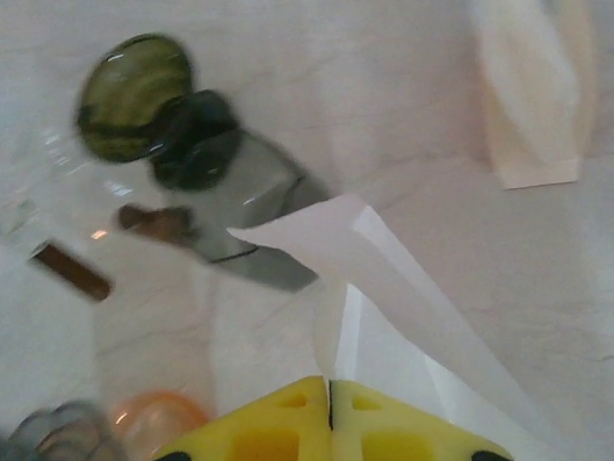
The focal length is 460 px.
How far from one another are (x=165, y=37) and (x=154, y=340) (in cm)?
23.5

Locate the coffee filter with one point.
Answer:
[410,300]

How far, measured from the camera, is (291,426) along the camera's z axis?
71 mm

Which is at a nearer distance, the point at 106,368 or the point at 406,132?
the point at 406,132

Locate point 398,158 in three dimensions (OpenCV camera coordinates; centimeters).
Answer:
(6.9, -5.4, 33.8)

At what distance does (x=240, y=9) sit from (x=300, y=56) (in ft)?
0.296

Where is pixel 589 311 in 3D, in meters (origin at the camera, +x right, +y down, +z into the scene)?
(0.171, 0.049, 0.268)

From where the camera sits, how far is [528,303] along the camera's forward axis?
281 mm

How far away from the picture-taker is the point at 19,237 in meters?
0.319

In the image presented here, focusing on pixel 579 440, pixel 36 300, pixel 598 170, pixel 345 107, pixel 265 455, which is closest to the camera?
pixel 265 455

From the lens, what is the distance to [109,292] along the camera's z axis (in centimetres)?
36.3

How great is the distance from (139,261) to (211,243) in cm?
16.4

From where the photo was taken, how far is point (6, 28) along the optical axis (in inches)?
22.19

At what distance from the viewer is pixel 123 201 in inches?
16.72

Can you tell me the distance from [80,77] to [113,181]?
142mm

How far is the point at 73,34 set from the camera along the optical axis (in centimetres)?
51.4

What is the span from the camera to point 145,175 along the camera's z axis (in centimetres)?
42.3

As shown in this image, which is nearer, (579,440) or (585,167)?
(579,440)
